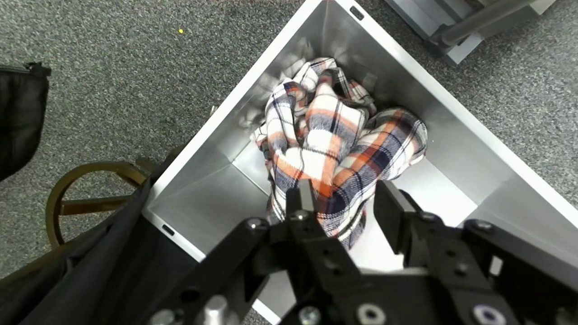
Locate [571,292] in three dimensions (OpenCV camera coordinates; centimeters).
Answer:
(7.9, 3.6, 8.5)

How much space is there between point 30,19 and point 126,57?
1.291 feet

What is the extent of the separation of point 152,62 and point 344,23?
955mm

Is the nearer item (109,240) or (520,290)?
(520,290)

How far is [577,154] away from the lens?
1060mm

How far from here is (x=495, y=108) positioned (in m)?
1.071

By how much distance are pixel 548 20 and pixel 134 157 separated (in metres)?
1.533

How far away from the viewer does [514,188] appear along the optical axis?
1.462 ft

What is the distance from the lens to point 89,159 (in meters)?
1.236

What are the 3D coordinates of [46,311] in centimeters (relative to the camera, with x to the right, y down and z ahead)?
(-18.4, 11.6, 24.0)

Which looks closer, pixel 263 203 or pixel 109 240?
pixel 109 240

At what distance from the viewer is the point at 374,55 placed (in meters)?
0.421

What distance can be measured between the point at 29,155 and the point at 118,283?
0.158m

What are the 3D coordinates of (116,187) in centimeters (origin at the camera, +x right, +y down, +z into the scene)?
(-66.8, 10.0, 123.2)

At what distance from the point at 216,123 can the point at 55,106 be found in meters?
1.153

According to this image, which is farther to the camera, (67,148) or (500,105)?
(67,148)

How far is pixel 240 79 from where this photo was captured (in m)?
1.133

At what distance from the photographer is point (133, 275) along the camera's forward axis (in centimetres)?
36.1

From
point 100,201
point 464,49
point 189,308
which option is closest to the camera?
point 189,308

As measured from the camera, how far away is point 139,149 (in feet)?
3.971

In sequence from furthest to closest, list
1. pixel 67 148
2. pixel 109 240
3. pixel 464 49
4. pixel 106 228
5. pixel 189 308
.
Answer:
pixel 67 148 > pixel 464 49 > pixel 106 228 > pixel 109 240 > pixel 189 308

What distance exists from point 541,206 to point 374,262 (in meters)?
0.491

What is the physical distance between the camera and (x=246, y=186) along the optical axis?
0.785 meters
